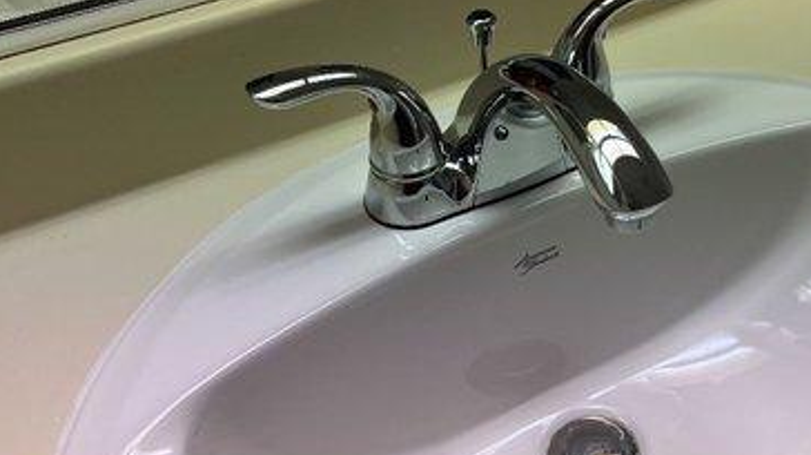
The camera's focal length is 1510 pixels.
More than 0.3 metres between the camera and the faucet spout at (593, 139)? Answer yes or no.

Yes.

What distance is the chrome faucet at (497, 130) from the camera at (m)?

Approximately 0.908 metres.

What is the direct line distance between the chrome faucet at (497, 130) and the faucet spout at (593, 139) (m)?

Approximately 0.113 metres.

Say the depth of pixel (589, 41). Use m.

Approximately 0.918 metres.

Is distance camera to pixel (540, 192) smaller than 1.2 metres? Answer yes or no.

Yes.

Find the distance between pixel (36, 10) and pixel (589, 41). Use m.

Approximately 0.344 metres.

Between pixel (150, 119) and pixel (540, 192), what's the distance (m)?

Approximately 0.251 metres.

